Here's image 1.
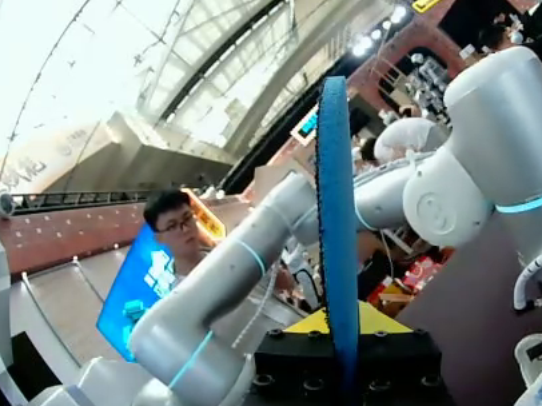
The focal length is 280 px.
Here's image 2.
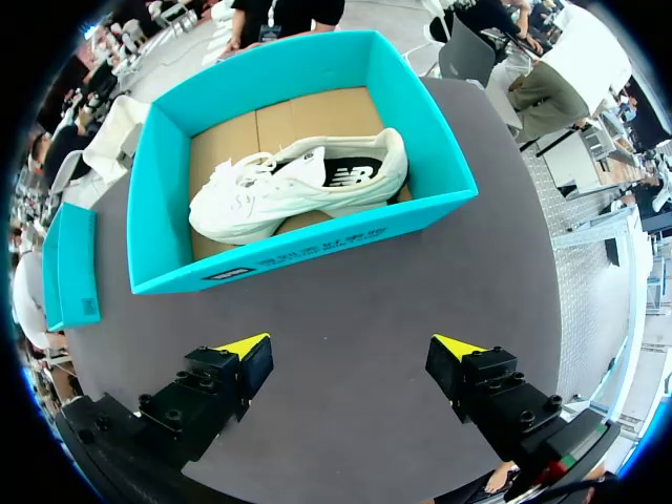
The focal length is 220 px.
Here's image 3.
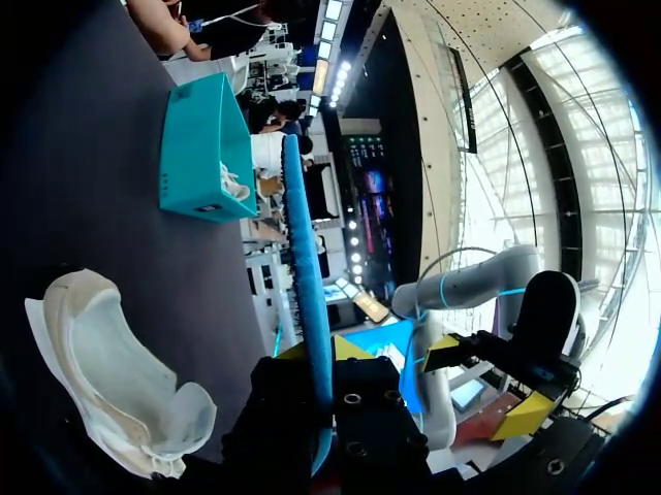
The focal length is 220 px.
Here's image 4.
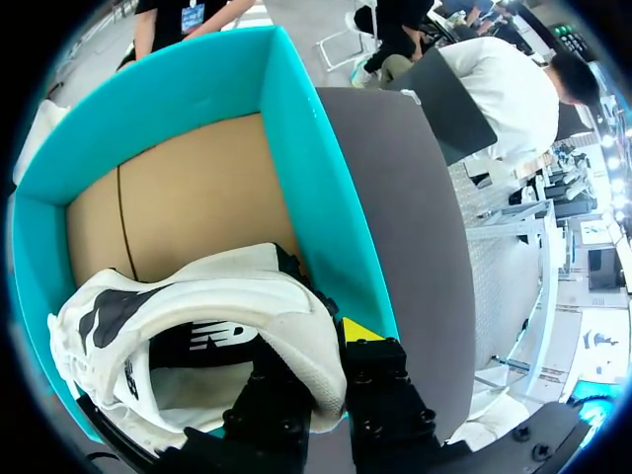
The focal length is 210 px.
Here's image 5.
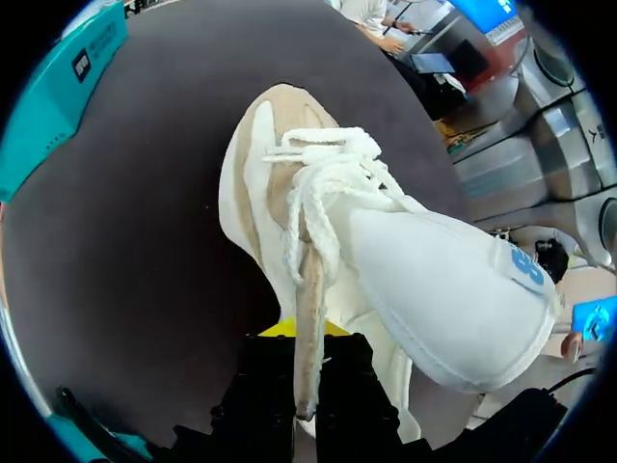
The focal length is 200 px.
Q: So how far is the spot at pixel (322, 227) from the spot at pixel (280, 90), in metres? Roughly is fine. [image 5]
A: The distance of the spot at pixel (322, 227) from the spot at pixel (280, 90) is about 0.1 m.
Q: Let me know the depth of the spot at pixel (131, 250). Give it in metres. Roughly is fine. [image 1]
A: Relative to the camera, the spot at pixel (131, 250) sits at a depth of 1.4 m.
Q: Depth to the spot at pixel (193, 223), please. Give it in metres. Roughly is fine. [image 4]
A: The camera is separated from the spot at pixel (193, 223) by 0.2 m.
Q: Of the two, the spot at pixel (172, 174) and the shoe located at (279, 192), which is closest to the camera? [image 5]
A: Between the spot at pixel (172, 174) and the shoe located at (279, 192), the one closer to the camera is the shoe located at (279, 192).
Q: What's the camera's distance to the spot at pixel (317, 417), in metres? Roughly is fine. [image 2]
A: The camera sees the spot at pixel (317, 417) at a depth of 0.3 m.
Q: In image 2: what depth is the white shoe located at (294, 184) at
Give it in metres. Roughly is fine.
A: The camera sees the white shoe located at (294, 184) at a depth of 0.2 m.
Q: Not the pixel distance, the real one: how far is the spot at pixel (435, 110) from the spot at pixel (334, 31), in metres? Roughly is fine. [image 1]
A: Measured in 3D, the distance from the spot at pixel (435, 110) to the spot at pixel (334, 31) is 3.7 m.
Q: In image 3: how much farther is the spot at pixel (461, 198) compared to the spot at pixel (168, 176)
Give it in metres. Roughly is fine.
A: Behind the spot at pixel (168, 176), at a greater camera distance, sits the spot at pixel (461, 198), by 5.0 m.
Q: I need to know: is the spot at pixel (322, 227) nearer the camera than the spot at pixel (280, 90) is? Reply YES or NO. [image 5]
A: YES
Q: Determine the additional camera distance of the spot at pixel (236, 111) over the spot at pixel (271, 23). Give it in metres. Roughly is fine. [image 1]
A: The camera's distance to the spot at pixel (236, 111) is greater than its distance to the spot at pixel (271, 23) by 1.2 m.
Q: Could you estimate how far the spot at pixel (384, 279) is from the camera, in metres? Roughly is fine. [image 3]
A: The spot at pixel (384, 279) is at a depth of 6.7 m.
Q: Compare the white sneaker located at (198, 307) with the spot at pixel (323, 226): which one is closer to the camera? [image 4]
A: Between the white sneaker located at (198, 307) and the spot at pixel (323, 226), the lens is nearest to the white sneaker located at (198, 307).
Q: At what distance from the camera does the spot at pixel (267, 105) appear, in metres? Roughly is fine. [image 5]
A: The spot at pixel (267, 105) is at a depth of 0.1 m.
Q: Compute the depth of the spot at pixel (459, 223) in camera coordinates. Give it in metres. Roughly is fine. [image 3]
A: Seen from the camera, the spot at pixel (459, 223) lies at a depth of 5.5 m.
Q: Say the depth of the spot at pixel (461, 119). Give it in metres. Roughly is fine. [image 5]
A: Seen from the camera, the spot at pixel (461, 119) lies at a depth of 1.5 m.
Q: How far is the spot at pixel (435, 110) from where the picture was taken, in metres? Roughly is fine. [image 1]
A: From where the picture was taken, the spot at pixel (435, 110) is about 3.9 m away.
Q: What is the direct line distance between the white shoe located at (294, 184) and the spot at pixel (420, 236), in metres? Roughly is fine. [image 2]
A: In the real scene, the white shoe located at (294, 184) and the spot at pixel (420, 236) are separated by 0.2 m, point to point.
